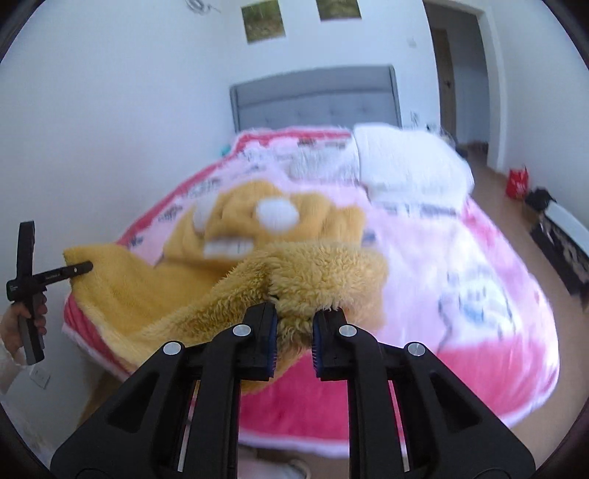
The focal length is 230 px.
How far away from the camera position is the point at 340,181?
2.595 ft

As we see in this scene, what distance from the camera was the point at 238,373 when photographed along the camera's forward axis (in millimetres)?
64

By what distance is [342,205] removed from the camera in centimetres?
65.9

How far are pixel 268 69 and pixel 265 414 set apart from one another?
2.446m

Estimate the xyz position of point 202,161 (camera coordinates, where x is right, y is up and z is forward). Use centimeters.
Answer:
(-68.1, 53.7, 156.2)

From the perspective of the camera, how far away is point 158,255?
584mm

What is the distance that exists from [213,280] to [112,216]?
2.791ft

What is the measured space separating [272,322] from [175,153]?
1504 mm

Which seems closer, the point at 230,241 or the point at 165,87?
the point at 230,241

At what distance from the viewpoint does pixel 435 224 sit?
1.634 feet

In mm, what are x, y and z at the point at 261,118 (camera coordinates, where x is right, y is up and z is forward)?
(-292, 1081, 1939)

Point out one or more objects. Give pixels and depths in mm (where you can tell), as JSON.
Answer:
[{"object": "grey headboard", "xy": [317, 96], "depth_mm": 1767}, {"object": "red bag", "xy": [517, 182]}, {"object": "onesie", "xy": [317, 273], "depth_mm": 105}, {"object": "white pillow", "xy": [405, 162], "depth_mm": 656}]

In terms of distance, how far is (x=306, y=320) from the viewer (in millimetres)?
94

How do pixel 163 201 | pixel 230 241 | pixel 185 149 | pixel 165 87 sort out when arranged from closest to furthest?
pixel 230 241
pixel 163 201
pixel 165 87
pixel 185 149

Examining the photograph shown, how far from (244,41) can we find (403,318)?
8.354 feet

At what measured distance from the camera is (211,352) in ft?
0.208

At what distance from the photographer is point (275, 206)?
0.430 meters

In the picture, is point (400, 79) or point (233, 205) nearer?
point (233, 205)
